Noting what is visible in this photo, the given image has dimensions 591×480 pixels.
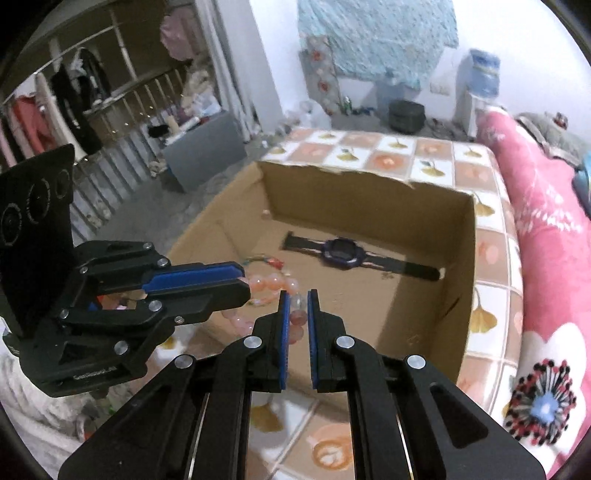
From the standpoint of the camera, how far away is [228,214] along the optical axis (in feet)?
0.963

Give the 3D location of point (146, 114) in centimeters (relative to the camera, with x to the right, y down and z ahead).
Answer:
(-164.7, -136.4, 169.6)

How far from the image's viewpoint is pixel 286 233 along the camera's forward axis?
364 millimetres

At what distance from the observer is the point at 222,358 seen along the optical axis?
6.1 cm

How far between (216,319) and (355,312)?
0.188 meters

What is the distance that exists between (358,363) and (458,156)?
0.531 m

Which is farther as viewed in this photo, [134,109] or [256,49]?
[134,109]

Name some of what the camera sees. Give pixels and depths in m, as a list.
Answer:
- table (406, 148): 0.472 m

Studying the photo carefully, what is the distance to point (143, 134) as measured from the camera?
176.3cm

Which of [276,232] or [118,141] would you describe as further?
[118,141]

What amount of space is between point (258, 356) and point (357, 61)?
2.126 metres

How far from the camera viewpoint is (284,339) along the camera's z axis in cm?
7.3

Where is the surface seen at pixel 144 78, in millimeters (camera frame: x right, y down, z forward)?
(-1667, -1732, 1470)

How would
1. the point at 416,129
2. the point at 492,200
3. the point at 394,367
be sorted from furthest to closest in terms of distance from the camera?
1. the point at 416,129
2. the point at 492,200
3. the point at 394,367

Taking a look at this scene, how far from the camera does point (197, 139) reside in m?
1.262

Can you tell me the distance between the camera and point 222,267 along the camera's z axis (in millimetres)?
119

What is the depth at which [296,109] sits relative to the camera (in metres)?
1.613

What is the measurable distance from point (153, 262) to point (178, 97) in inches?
109.40
